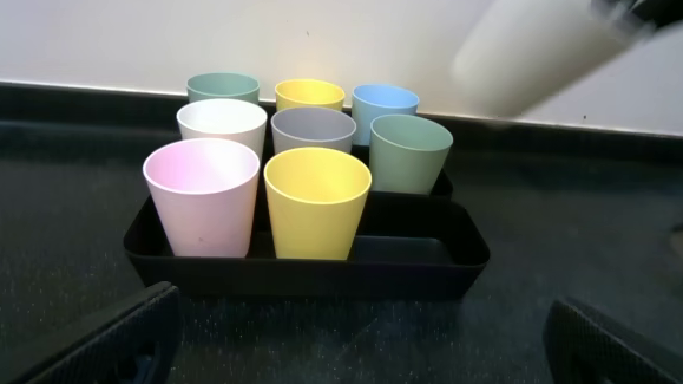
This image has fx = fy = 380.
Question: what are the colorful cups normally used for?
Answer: holding drinks

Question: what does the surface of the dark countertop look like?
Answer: it's dark with tiny light speckles scattered over it.

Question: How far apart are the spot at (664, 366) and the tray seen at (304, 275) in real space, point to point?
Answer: 22.1 cm.

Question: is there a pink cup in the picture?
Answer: yes, there's a light pink cup at the front left.

